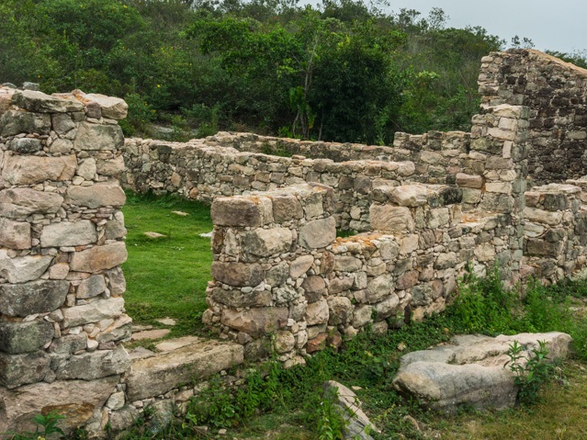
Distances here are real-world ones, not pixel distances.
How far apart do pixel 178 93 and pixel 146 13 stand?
14.7 meters

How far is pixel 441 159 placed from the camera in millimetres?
14990

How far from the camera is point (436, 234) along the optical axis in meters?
8.61

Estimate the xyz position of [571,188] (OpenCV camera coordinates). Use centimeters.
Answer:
(494, -56, 1238)

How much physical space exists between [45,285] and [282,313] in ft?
7.68

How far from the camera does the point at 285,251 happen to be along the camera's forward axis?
6544 millimetres

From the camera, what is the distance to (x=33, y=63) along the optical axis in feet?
62.2

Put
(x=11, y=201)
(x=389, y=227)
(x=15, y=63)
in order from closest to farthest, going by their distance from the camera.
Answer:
1. (x=11, y=201)
2. (x=389, y=227)
3. (x=15, y=63)

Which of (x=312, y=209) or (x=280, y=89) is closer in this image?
(x=312, y=209)

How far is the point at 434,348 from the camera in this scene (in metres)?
7.75

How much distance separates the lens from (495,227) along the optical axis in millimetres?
9872

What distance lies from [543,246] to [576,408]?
4.83 m

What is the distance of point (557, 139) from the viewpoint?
15408mm

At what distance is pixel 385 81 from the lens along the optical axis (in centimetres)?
2314

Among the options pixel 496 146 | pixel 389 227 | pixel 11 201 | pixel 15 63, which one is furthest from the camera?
pixel 15 63

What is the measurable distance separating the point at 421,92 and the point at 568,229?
63.2 ft

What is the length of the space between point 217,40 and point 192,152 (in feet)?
37.4

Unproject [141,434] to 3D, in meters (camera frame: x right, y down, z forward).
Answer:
(-1.12, 1.56, 5.34)

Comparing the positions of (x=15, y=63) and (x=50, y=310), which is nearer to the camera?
(x=50, y=310)

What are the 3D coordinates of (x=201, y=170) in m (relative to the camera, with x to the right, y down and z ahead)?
(-1.78, -0.97, 13.71)

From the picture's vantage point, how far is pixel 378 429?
19.4ft

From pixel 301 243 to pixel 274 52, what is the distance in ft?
58.4

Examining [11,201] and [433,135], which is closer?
[11,201]
